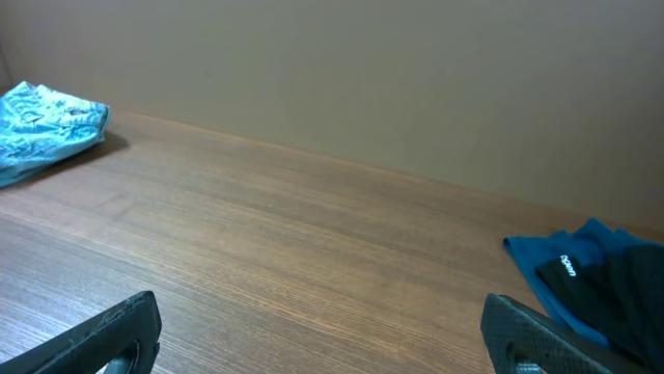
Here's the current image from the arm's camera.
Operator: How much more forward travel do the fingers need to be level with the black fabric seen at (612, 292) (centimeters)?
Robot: 21.3
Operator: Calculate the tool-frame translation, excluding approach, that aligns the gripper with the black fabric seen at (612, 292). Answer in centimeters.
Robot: 30.7 to the right, 18.5 down
